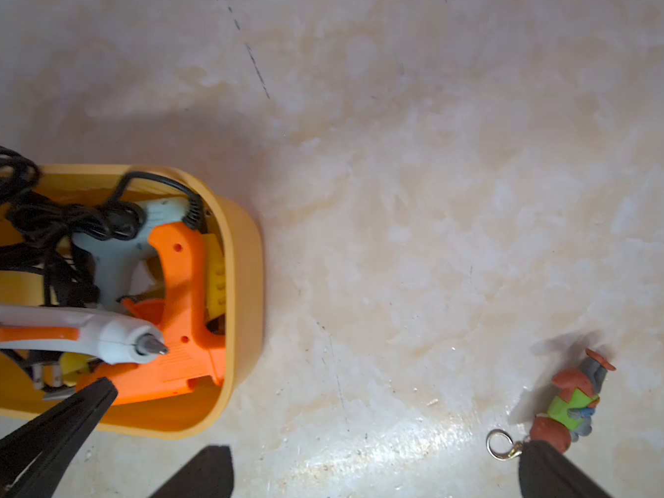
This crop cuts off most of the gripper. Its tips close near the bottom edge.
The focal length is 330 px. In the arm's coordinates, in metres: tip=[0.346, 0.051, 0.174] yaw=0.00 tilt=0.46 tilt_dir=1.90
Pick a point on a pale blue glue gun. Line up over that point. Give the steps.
Pale blue glue gun: at (116, 255)
Going straight down, the gripper lands at: (406, 344)
Offset right in the picture ≈ -0.223 m
Offset up in the picture ≈ 0.064 m
Picture right, in the arm's axes = (cos(yaw), sin(yaw)) = (cos(0.00), sin(0.00)) = (1.000, 0.000)
Picture up, in the arm's axes = (-sin(yaw), cos(yaw)) = (0.000, 1.000)
Move = offset right · picture right + offset up · picture up = -0.223 · (1.000, 0.000) + 0.064 · (0.000, 1.000) = (-0.223, 0.064) m
New position = tip + move = (0.346, 0.051) + (-0.223, 0.064) = (0.123, 0.115) m
Length of the move = √((-0.223)² + 0.064²) = 0.232 m
Lined up before the move (within 0.02 m)? 0.232 ≥ 0.02, so no
